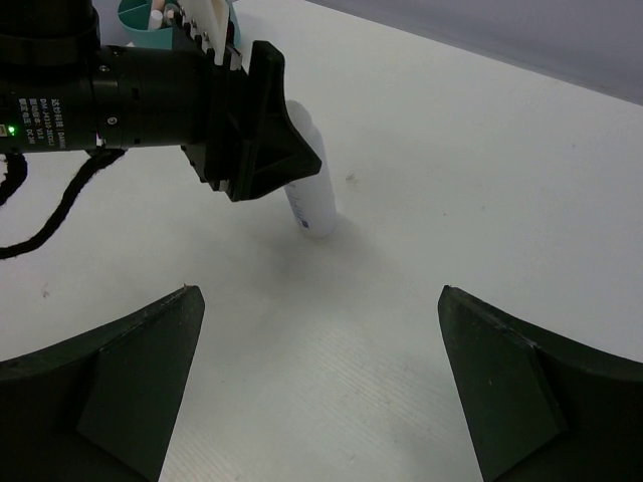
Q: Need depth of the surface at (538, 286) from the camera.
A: The depth is 13.8 in.
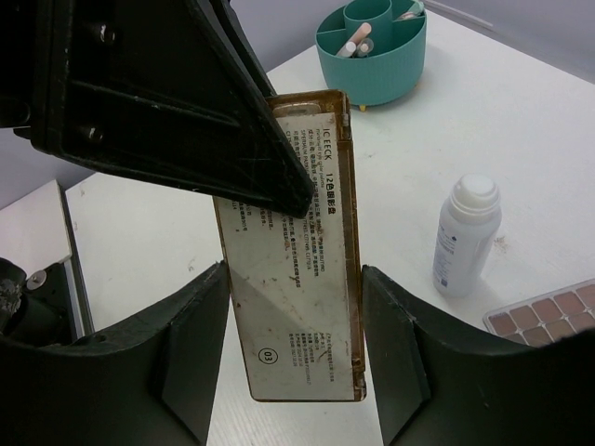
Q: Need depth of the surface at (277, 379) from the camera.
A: The depth is 6.0 in.
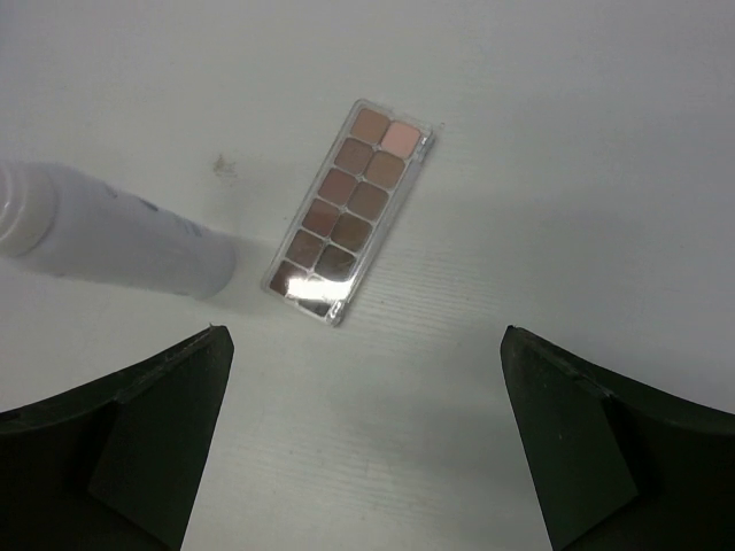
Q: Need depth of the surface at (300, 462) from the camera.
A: The depth is 10.1 in.
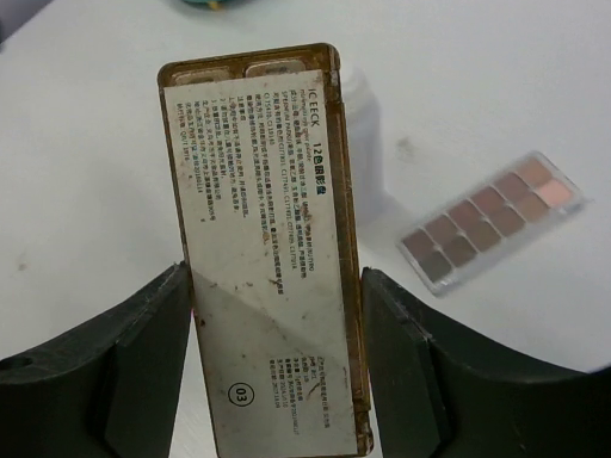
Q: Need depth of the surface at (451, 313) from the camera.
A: The depth is 13.2 in.
